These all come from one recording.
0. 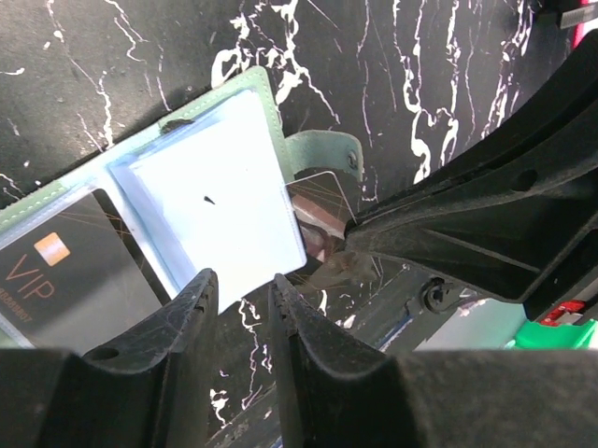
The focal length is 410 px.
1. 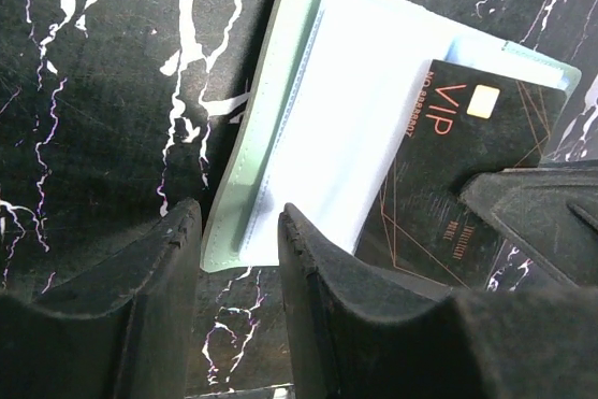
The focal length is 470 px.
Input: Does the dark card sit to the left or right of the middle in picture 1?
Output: right
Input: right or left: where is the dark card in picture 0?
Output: left
